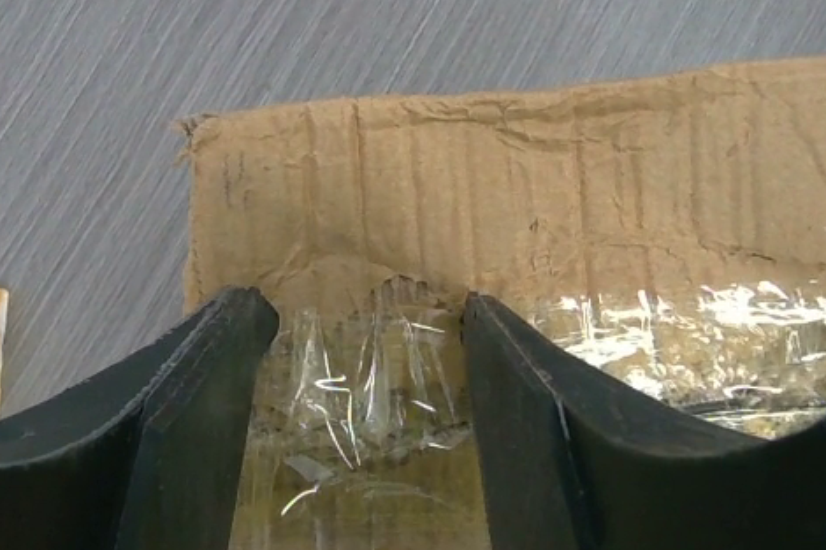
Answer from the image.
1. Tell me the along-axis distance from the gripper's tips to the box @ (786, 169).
about 17 mm
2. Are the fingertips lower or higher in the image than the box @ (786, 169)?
lower
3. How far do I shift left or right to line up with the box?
right by 89 mm
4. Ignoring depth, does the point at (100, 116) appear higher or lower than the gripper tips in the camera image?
higher
